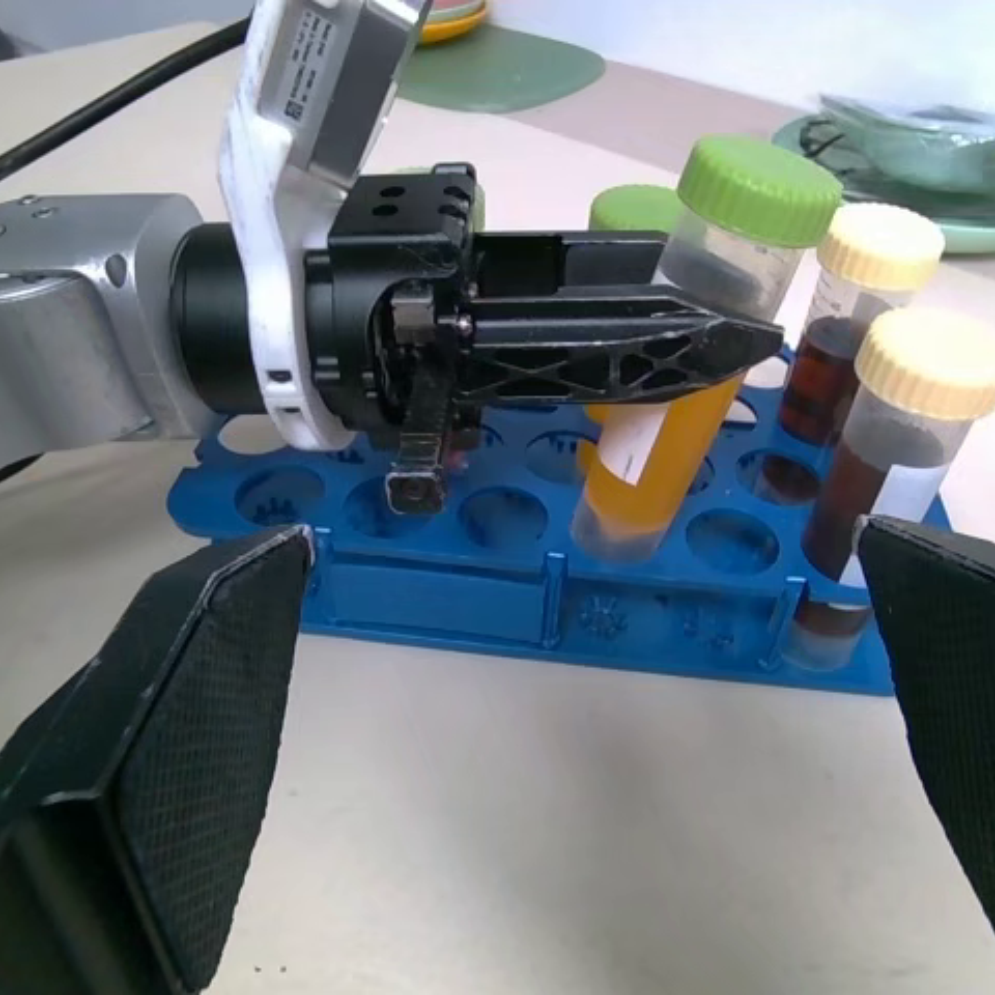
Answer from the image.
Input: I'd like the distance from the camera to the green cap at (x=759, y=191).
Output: 16.9 cm
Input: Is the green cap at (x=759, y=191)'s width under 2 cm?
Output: nope
